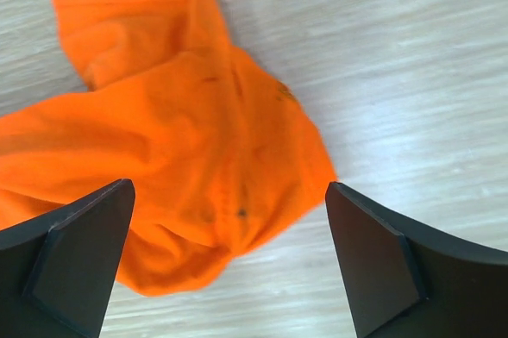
> How much does the wrist need to advance for the fingertips to be even with the orange fabric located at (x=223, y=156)?
[A] 2.6 inches [B] 10.1 inches [C] 5.1 inches [D] 1.3 inches
A
